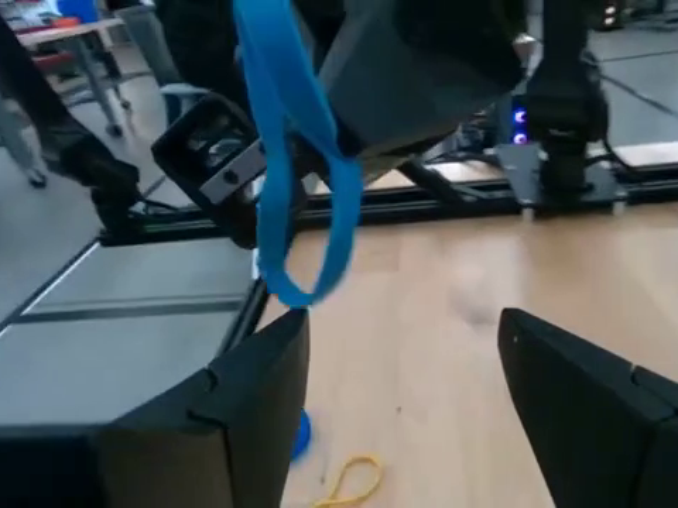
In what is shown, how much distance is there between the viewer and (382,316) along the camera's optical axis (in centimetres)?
44.6

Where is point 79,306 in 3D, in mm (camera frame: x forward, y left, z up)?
(2120, 1156, -237)

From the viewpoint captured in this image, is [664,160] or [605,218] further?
[664,160]

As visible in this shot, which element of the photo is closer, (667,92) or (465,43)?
(465,43)

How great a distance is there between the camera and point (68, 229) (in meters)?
2.855

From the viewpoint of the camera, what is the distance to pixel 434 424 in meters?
0.332

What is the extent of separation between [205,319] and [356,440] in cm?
164.3

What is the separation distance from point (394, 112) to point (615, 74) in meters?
4.693

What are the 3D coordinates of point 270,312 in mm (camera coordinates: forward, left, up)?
(487, 71, -61)

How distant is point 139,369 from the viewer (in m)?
1.696

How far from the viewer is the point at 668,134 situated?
8.779 ft

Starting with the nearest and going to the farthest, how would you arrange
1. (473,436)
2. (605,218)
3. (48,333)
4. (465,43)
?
(465,43) < (473,436) < (605,218) < (48,333)

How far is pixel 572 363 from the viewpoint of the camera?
0.075m

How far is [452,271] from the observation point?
0.488 metres

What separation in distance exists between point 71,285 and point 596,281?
7.960ft

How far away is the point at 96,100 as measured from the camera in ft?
13.864

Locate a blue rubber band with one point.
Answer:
(293, 168)
